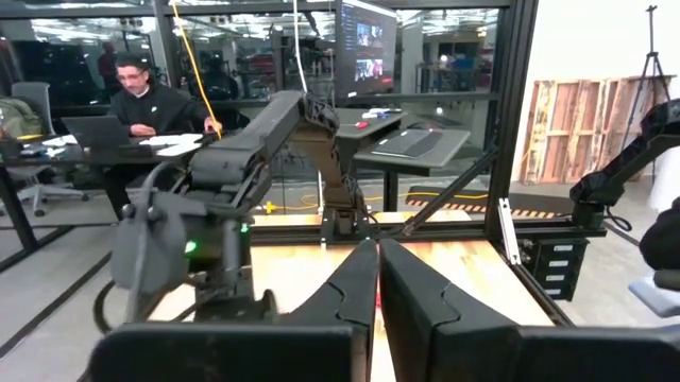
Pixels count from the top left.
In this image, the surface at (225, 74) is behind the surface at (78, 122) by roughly 1.49 meters.
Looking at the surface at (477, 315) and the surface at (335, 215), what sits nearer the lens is the surface at (477, 315).
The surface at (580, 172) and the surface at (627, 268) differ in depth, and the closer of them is the surface at (627, 268).
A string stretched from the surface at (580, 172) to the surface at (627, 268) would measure 1.68 meters.
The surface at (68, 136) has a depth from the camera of 2.39 meters.
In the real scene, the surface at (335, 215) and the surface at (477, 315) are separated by 0.78 meters, point to point.
